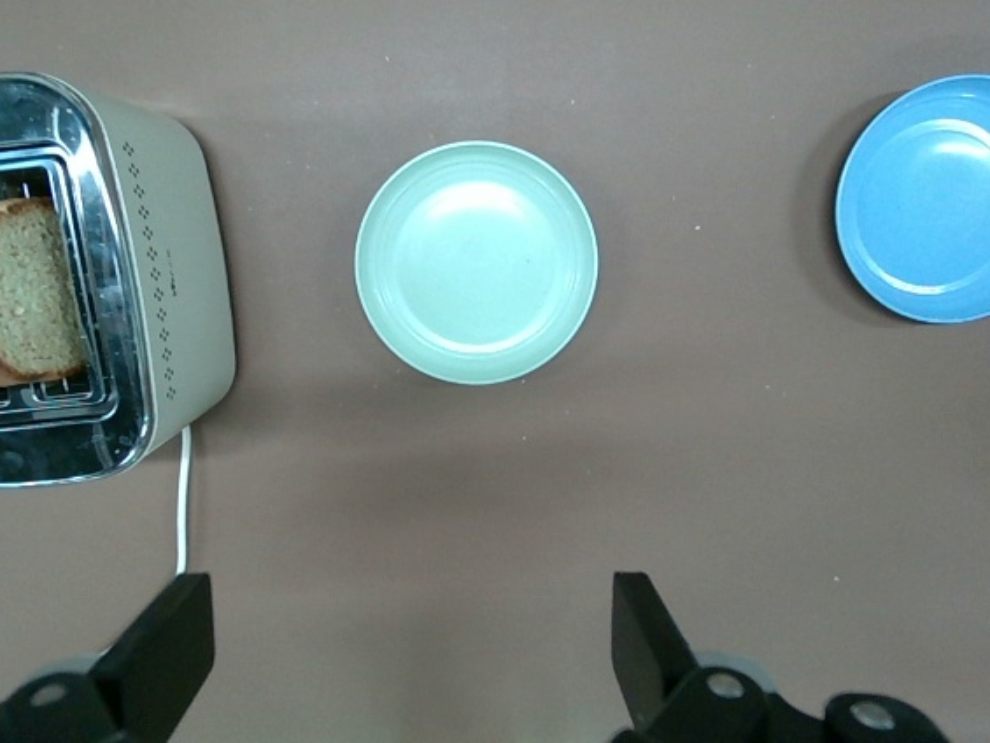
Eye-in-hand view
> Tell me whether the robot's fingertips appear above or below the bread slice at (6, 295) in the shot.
The robot's fingertips appear below the bread slice at (6, 295) in the shot.
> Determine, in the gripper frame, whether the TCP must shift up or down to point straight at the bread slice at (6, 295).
The gripper should go up.
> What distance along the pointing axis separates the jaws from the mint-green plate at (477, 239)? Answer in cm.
Close to 41.6 cm.
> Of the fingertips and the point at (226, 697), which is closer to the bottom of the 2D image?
The point at (226, 697) is closer to the bottom edge than the fingertips.
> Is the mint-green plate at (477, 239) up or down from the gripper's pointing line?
It's up.
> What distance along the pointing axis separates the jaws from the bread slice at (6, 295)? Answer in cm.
Close to 21.5 cm.
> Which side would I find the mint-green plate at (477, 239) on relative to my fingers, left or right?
It's right for the mint-green plate at (477, 239).
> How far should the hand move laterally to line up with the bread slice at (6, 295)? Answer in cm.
About 24.0 cm to the left, I think.
